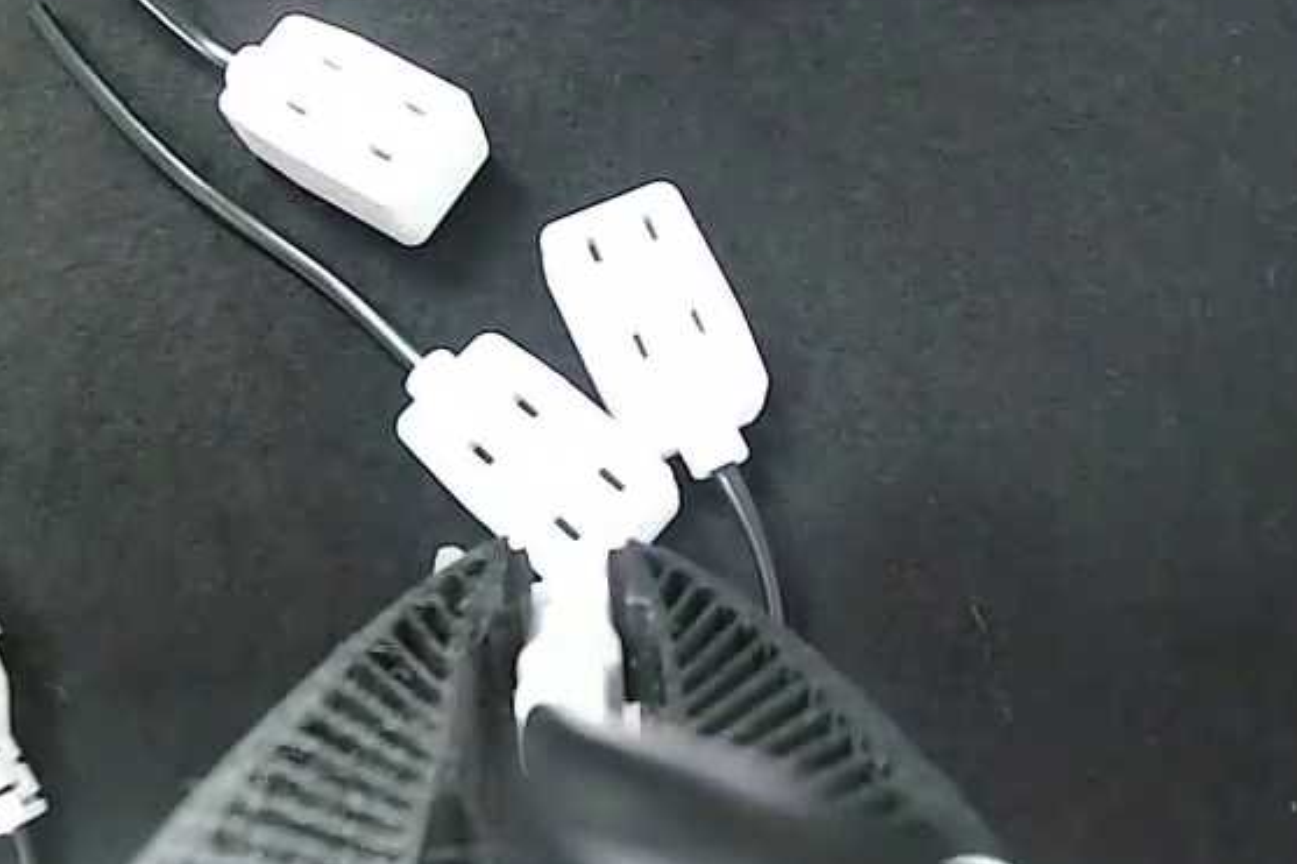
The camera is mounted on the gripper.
One of the white outlet blocks is roughly three centimetres across.
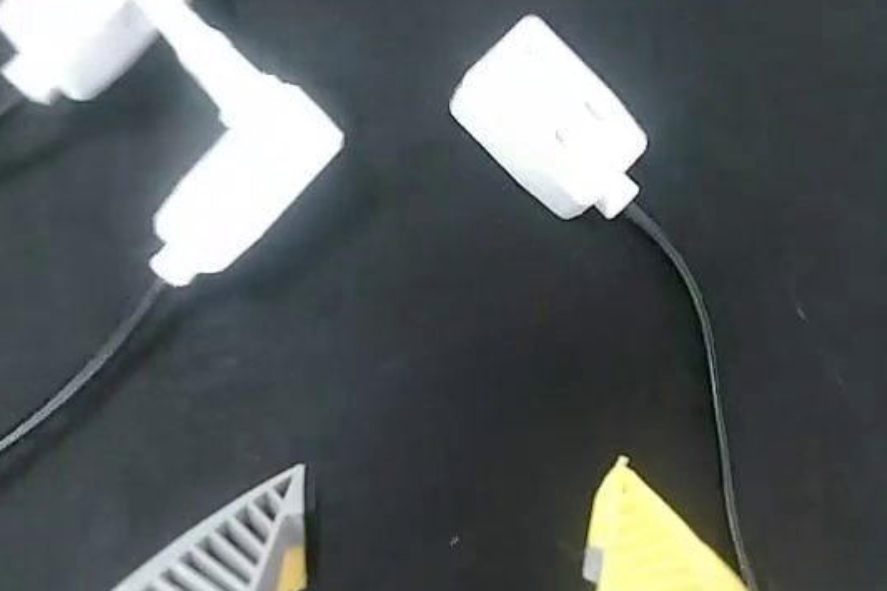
The white socket block is roughly three centimetres across.
